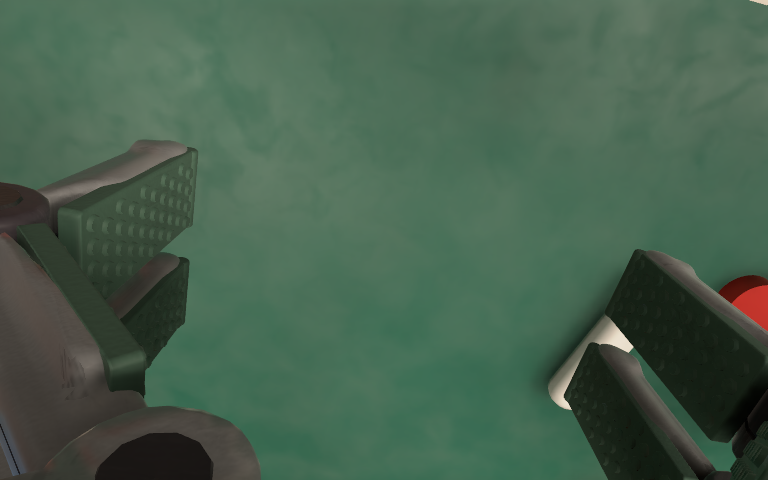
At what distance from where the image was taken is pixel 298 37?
0.295 m

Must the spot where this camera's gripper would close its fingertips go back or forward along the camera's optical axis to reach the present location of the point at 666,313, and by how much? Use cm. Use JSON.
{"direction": "back", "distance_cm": 2.2}

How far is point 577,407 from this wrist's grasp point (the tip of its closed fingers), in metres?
0.061

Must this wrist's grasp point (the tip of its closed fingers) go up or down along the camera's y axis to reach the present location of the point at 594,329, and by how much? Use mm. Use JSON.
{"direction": "down", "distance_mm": 57}

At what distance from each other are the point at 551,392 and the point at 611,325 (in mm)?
75

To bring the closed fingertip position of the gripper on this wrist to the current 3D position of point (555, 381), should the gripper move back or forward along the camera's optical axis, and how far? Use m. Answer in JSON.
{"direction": "forward", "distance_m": 0.254}

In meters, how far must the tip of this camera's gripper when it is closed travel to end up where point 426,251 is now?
0.226

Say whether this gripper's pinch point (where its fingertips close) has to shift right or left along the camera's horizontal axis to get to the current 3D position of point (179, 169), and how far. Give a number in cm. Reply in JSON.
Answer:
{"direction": "left", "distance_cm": 5.0}

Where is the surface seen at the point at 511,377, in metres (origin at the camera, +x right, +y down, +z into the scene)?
(0.107, 0.116, 0.398)

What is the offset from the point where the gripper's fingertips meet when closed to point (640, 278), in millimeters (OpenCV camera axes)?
(59, -3, -11)

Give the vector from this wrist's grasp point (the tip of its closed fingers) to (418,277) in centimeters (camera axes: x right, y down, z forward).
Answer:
(2.2, 1.6, 23.3)

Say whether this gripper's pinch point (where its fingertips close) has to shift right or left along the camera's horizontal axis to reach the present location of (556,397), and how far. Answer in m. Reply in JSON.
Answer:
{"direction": "right", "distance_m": 0.133}

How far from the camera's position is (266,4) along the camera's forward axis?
288 millimetres

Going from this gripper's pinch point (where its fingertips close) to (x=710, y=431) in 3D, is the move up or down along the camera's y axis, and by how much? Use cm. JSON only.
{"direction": "down", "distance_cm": 2.4}

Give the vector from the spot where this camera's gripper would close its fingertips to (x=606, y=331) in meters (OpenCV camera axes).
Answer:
(0.162, 0.056, 0.226)

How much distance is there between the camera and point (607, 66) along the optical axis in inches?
11.84

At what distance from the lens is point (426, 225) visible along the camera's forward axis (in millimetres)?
345

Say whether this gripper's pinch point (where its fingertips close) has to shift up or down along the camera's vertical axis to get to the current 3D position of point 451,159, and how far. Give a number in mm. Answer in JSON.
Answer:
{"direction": "up", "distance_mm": 68}
